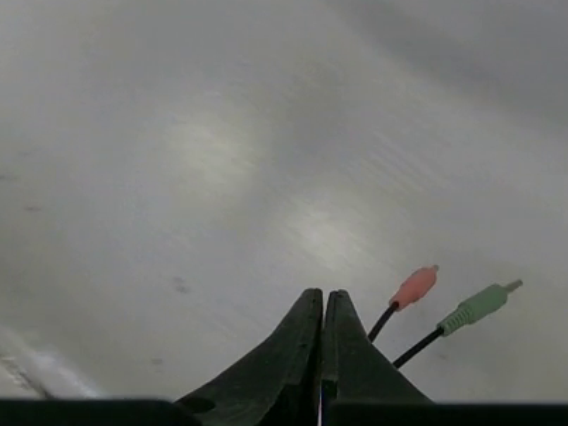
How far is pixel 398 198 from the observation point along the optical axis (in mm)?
287

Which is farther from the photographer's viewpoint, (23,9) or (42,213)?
(23,9)

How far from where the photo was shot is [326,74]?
0.309 metres

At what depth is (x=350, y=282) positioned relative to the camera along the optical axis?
0.924 ft

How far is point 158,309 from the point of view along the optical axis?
0.295 m

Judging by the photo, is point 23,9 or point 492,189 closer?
point 492,189

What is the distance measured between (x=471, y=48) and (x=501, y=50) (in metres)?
0.016

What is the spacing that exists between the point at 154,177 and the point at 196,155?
0.026 m

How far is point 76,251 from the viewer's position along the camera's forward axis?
0.309 metres

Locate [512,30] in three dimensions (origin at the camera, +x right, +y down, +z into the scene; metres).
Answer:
(0.126, -0.101, 0.297)

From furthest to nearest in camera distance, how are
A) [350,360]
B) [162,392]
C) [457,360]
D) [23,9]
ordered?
[23,9] → [162,392] → [457,360] → [350,360]

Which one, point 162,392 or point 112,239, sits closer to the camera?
point 162,392

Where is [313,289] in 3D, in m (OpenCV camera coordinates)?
(0.009, 0.023, 0.168)

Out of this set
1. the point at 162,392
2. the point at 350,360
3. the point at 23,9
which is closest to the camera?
the point at 350,360

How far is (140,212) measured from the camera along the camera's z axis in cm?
30.8

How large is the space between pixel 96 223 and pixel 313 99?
13.5 cm

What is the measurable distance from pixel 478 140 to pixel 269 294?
0.137 meters

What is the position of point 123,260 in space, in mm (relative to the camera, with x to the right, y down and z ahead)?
(-84, 25, 304)

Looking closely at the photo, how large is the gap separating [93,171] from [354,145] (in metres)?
0.143

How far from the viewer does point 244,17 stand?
32.4 cm

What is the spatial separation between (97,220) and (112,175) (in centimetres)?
2.6

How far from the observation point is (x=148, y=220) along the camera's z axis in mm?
306

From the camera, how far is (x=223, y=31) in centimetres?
32.4
